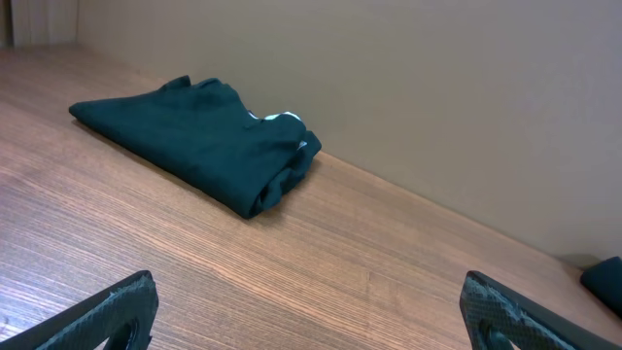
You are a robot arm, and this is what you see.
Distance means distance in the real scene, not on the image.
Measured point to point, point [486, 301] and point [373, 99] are 51.8 cm apart.
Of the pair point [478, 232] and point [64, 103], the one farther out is point [478, 232].
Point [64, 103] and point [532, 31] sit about 68.5 cm from each other.
